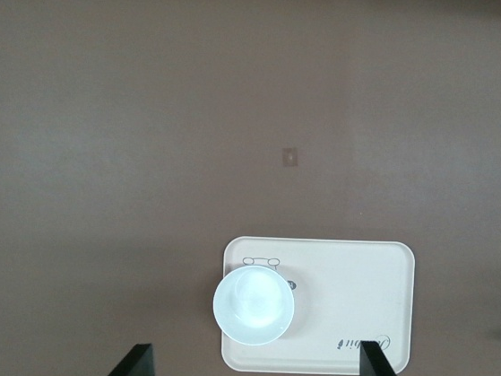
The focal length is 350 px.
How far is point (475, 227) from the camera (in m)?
0.56
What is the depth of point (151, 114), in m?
0.55
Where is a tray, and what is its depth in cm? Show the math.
Position in the image: (352, 292)
Edges: (315, 373), (319, 240)
Span in pixels = √((319 - 315)² + (373 - 240)²) = 133 px
Real span ≈ 22.2 cm
Distance from the camera = focal length · real span / span in pixels = 350 · 22.2 / 133 = 58.4 cm
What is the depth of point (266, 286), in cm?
54.7
